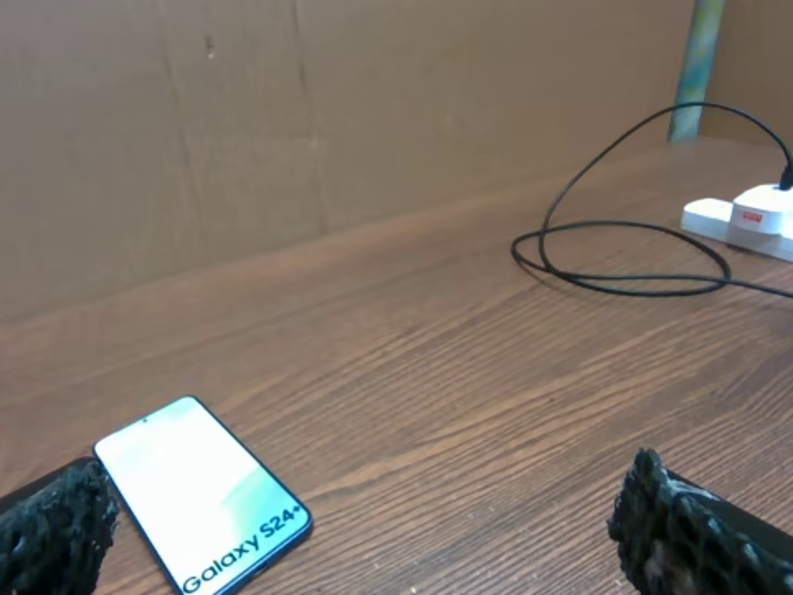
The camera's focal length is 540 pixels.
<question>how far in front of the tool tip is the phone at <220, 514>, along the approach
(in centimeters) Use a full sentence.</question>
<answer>To be level with the phone at <220, 514>, the gripper must still advance 14 cm.</answer>
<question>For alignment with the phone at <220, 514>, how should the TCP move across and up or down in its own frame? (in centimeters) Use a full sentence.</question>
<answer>In the tool frame, pointing the fingers straight at the phone at <220, 514> calls for a shift of 8 cm left and 16 cm down.</answer>
